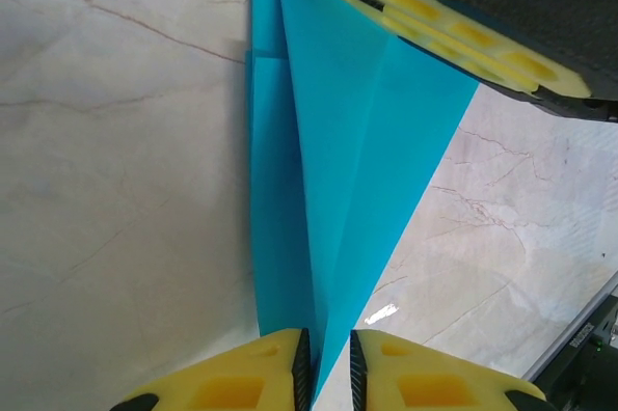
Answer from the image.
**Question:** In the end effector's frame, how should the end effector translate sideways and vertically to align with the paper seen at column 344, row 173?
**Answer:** right by 0.004 m, up by 0.029 m

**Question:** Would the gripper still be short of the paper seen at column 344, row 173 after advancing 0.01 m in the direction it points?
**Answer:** yes

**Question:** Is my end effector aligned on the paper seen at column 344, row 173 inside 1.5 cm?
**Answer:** no

